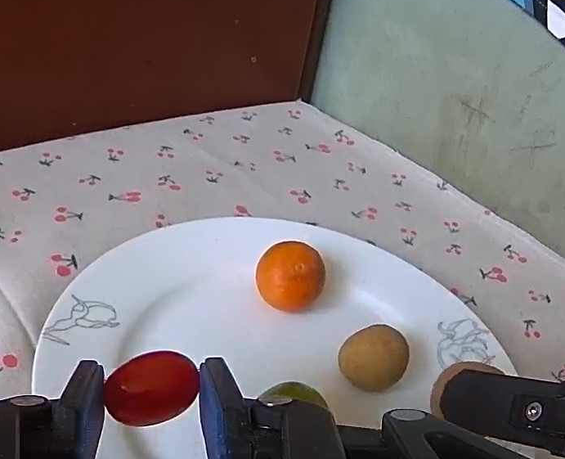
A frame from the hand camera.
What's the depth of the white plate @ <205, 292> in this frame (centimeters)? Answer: roughly 26.9 centimeters
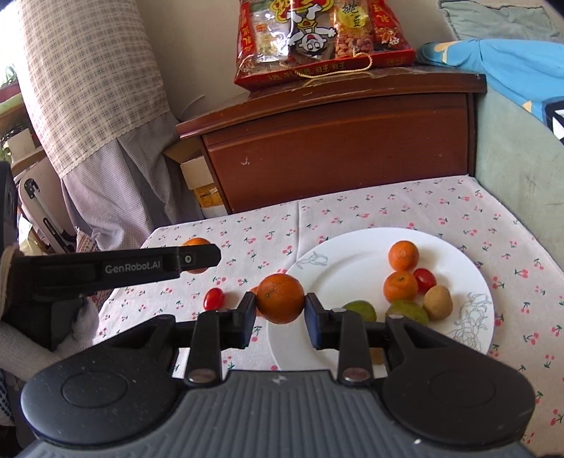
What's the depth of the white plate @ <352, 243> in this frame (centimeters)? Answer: roughly 27.8 centimeters
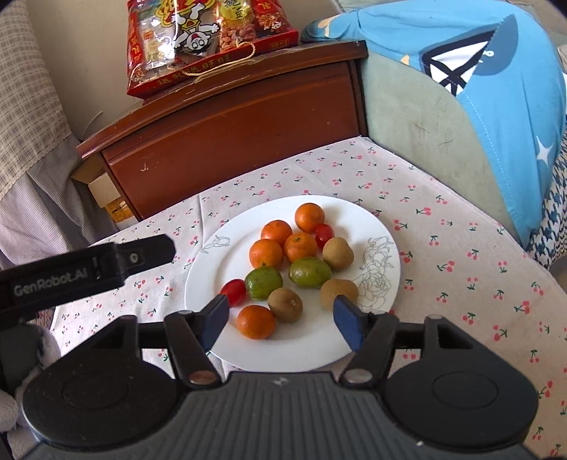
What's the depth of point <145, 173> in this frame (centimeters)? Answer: roughly 39.1 centimeters
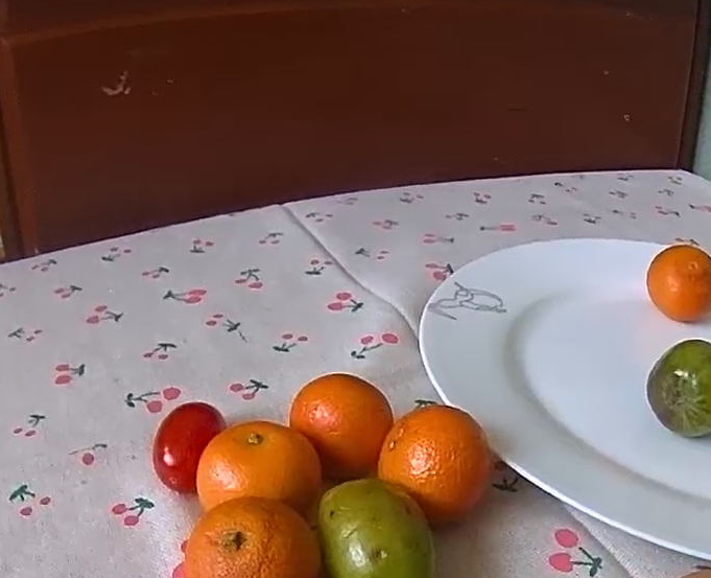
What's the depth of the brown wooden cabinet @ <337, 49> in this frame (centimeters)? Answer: roughly 41.0 centimeters
